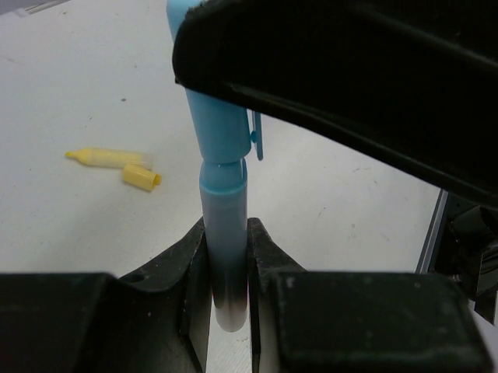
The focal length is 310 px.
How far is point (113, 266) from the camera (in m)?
0.33
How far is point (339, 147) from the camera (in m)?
0.51
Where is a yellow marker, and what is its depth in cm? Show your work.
Position in the image: (97, 157)
Opposite edges: (65, 154), (152, 161)
Size in the image = √((152 - 65)² + (161 - 154)²) = 87 px
Physical size ≈ 10.3 cm
Depth = focal length × physical size / size in the image = 310 × 10.3 / 87 = 36.7 cm
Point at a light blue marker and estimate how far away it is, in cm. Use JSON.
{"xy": [220, 122], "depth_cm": 7.4}
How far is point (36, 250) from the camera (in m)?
0.32
